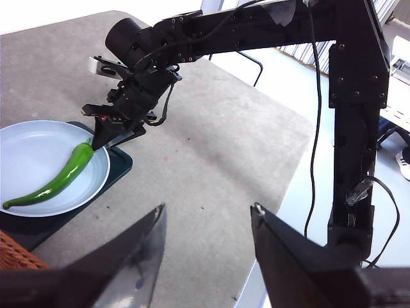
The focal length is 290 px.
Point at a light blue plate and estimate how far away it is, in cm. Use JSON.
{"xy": [32, 147], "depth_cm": 51.7}
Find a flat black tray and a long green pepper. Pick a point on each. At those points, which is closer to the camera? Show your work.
Flat black tray: pixel (118, 164), depth ~ 55.3 cm
Long green pepper: pixel (58, 180), depth ~ 47.4 cm
Compare the depths: 47.4 < 55.3
Answer: long green pepper
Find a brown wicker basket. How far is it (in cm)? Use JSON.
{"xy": [10, 257], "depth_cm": 35.8}
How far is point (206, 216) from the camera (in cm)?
54.0
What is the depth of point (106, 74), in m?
0.472
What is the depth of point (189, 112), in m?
0.744
